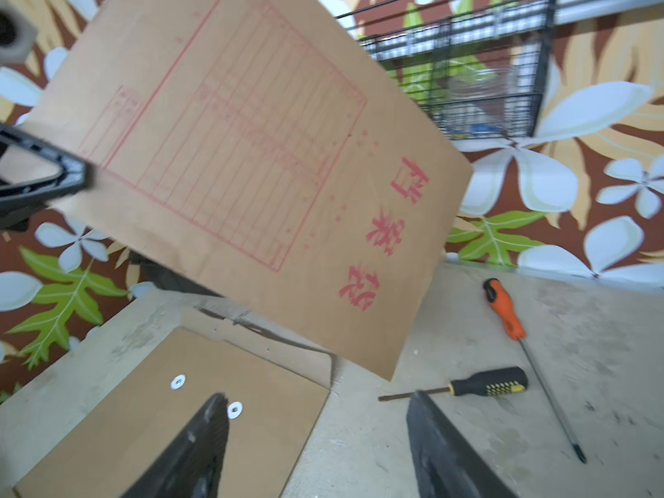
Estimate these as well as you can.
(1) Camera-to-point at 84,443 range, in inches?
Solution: About 16.5 inches.
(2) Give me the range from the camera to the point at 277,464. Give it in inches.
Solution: About 14.0 inches.
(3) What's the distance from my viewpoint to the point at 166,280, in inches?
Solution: About 26.5 inches.
